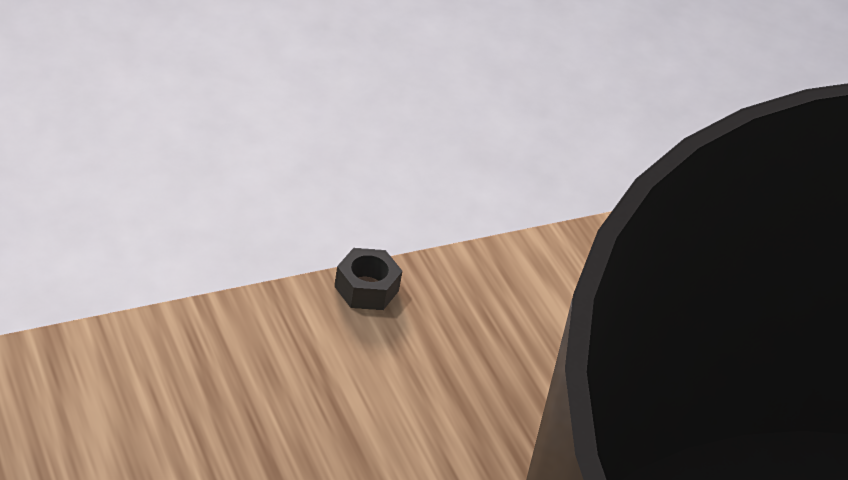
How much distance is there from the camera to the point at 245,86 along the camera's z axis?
1.399m

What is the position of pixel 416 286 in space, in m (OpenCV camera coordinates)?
(-0.002, 0.011, 0.350)

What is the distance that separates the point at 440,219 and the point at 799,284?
1010 mm

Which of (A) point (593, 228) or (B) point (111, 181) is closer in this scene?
(A) point (593, 228)

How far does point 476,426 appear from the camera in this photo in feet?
1.056

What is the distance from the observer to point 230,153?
4.357 feet

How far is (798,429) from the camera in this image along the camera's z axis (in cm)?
32.8

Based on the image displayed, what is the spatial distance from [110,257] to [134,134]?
0.155 metres

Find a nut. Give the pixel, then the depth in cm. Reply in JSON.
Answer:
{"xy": [371, 268], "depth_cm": 34.8}

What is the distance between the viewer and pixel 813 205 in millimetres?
280

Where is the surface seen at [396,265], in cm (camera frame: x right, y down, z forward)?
(-0.6, 0.6, 34.4)

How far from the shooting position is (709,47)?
155.3cm

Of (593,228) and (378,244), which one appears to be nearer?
(593,228)

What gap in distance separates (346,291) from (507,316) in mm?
37

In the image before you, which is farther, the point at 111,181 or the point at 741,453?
the point at 111,181

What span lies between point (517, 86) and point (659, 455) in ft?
3.804

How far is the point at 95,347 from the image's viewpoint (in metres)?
0.323

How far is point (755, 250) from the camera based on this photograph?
11.11 inches
